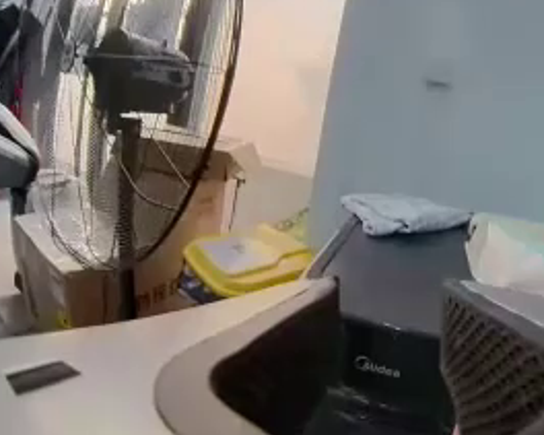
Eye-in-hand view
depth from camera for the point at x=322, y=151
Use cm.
Around 109.0 cm
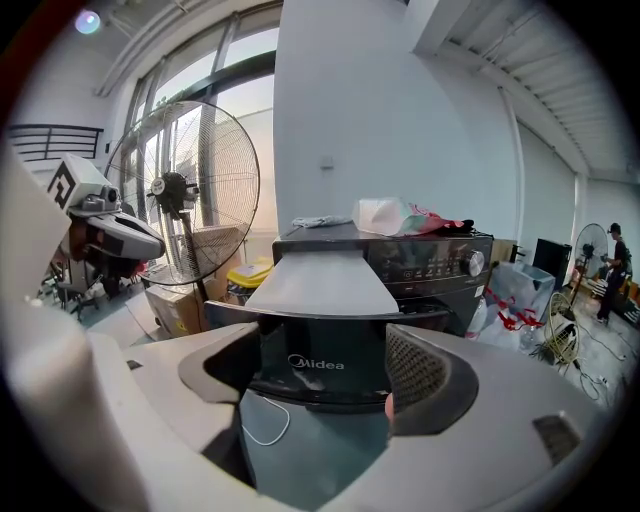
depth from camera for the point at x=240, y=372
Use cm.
Around 6.1 cm
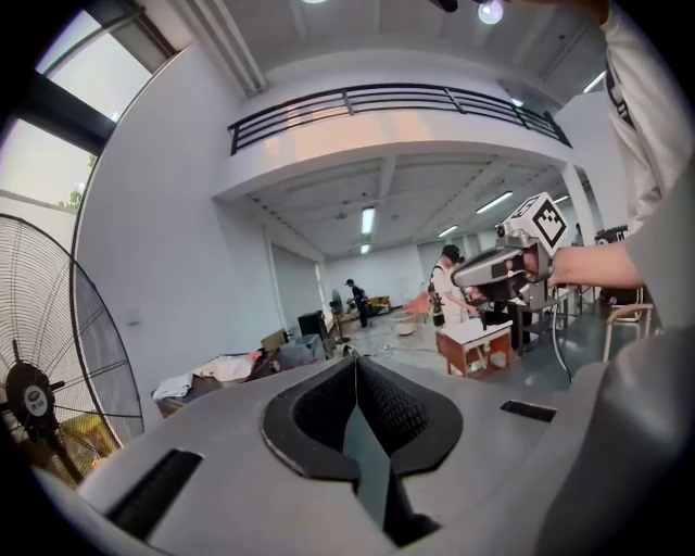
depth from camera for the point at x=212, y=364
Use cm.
Around 73.2 cm
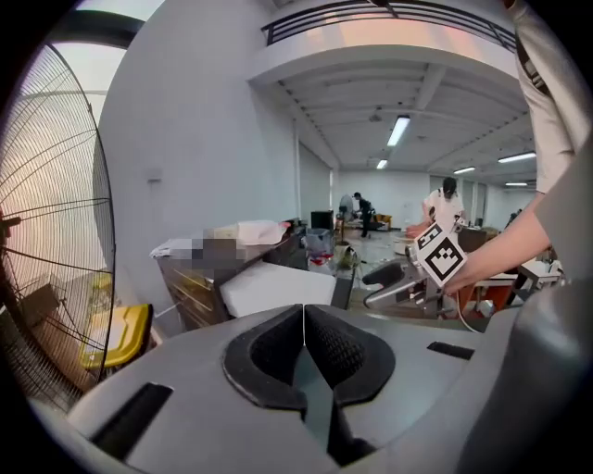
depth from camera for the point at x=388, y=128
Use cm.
Around 225.9 cm
